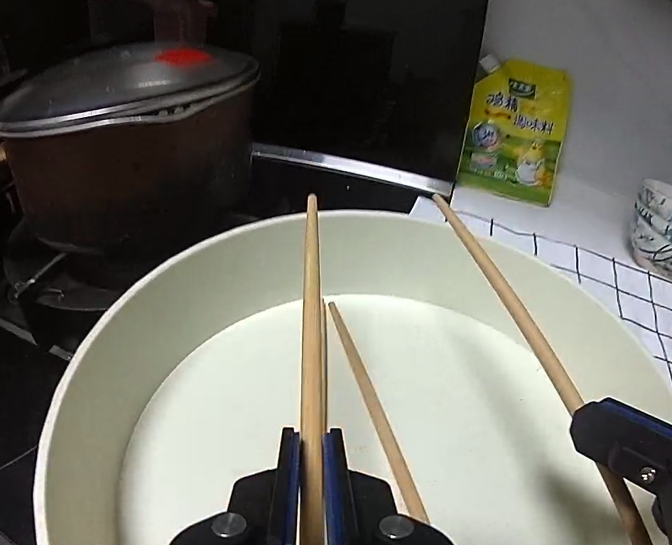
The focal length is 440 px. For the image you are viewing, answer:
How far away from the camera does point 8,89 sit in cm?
34.5

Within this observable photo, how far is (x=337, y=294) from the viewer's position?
0.925 ft

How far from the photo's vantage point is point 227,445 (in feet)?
0.63

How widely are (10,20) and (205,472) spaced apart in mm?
955

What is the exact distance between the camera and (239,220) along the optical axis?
0.984 feet

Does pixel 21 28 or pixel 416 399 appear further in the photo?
pixel 21 28

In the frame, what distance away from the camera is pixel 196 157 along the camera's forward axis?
0.24m

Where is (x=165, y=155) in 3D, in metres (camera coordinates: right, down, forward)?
(-0.093, -0.068, 0.225)

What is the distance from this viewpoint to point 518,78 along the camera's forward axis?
46.5 cm

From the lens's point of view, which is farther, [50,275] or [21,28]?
[21,28]

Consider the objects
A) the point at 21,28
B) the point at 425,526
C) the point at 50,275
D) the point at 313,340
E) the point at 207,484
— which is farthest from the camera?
the point at 21,28

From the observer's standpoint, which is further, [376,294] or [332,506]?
[376,294]

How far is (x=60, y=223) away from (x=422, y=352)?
0.24 metres

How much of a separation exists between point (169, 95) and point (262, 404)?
0.561ft

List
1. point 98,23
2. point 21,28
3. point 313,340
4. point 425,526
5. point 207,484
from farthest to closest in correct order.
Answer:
point 21,28 → point 98,23 → point 207,484 → point 313,340 → point 425,526

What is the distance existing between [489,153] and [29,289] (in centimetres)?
49.1

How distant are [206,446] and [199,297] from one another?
8.0 centimetres

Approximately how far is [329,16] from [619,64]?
0.35 meters

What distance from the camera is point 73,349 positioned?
253 millimetres

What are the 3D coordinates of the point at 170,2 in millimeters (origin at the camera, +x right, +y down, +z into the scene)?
(-115, -203, 258)

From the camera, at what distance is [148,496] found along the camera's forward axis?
163 mm

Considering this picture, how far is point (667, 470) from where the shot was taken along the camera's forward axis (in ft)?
0.28

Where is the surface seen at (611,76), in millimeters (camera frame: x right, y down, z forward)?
(340, -254, 421)
